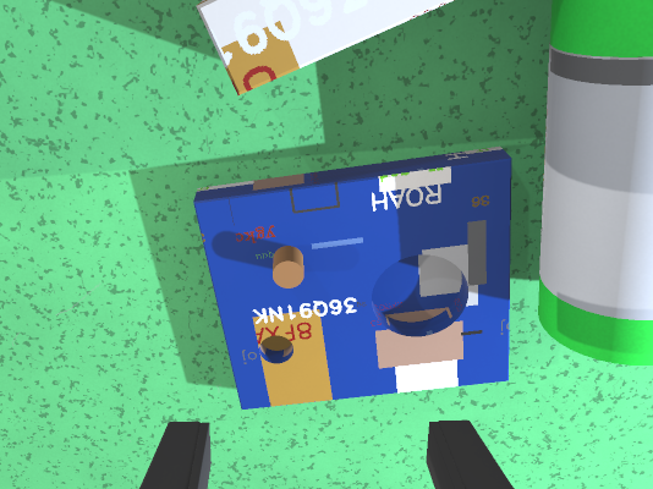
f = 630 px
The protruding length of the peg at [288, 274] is 0.010 m.
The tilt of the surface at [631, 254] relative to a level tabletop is 23°.
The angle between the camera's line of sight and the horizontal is 63°.
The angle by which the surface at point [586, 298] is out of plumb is 41°.
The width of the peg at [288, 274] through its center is 0.009 m.
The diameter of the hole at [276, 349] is 0.012 m.
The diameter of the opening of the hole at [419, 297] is 0.031 m.
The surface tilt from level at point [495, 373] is 0°.
